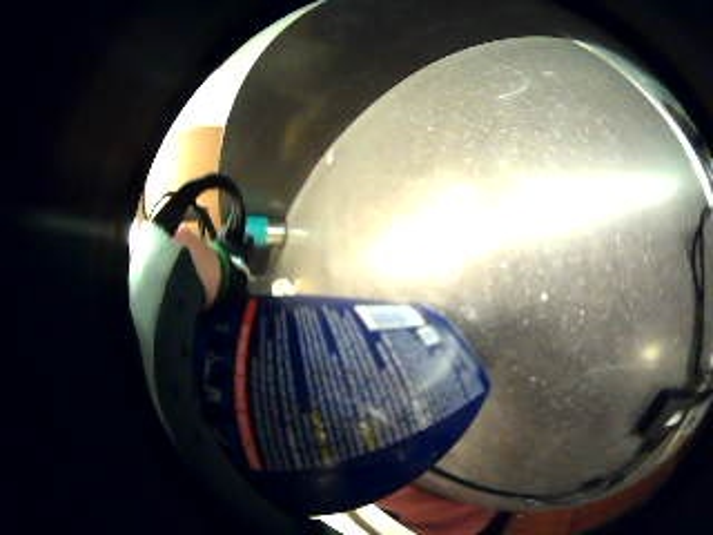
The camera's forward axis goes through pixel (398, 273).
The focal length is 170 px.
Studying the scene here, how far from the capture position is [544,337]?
75 mm
